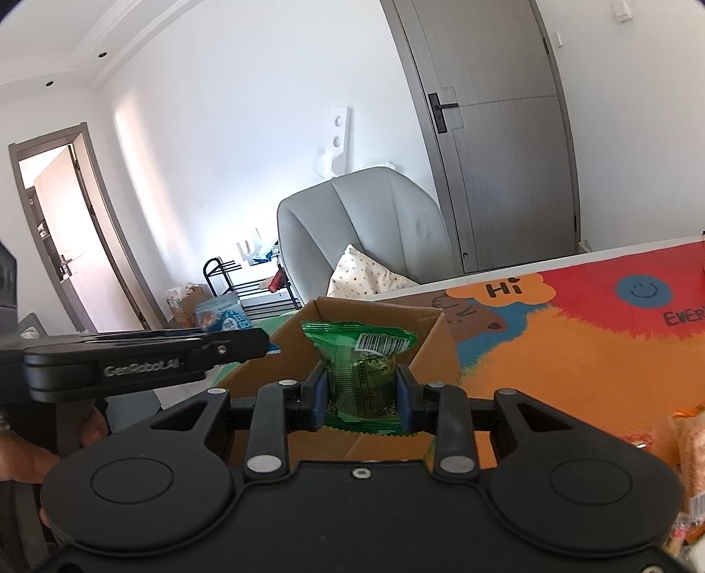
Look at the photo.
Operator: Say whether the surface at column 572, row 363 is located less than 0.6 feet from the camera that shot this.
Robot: Nope
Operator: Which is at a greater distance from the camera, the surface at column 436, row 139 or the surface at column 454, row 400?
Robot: The surface at column 436, row 139
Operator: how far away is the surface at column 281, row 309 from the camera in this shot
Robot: 7.5 feet
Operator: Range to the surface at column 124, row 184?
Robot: 6.9 feet
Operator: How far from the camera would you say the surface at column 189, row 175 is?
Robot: 6.6 feet
